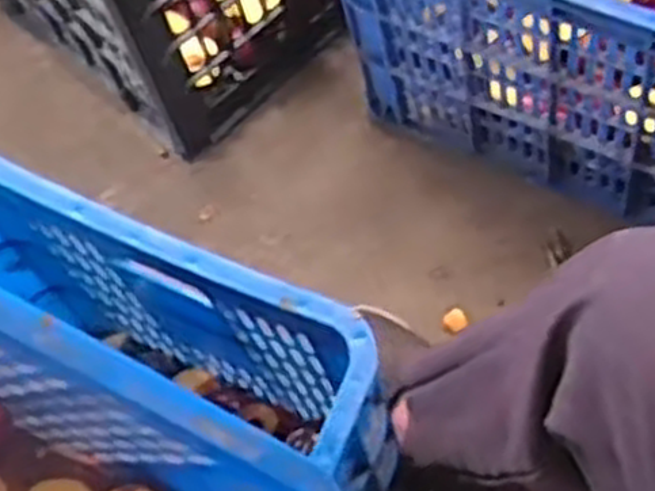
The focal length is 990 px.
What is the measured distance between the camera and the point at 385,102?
3.395 ft

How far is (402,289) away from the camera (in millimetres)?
1007

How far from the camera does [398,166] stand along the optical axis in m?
1.059

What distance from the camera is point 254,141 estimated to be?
1133mm

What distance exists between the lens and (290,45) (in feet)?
3.594

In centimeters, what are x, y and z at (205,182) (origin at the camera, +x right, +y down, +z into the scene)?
(-12.8, -7.3, 114.1)

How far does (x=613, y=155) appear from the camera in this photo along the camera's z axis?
34.81 inches

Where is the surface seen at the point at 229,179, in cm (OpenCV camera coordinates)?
(-10.1, -7.6, 113.4)

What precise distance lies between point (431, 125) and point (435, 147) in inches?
1.39

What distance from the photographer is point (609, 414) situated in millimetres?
471

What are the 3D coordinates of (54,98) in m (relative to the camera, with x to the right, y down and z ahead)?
(-0.300, -0.172, 1.196)

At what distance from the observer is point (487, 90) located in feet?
2.979

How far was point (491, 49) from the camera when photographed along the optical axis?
0.851 meters
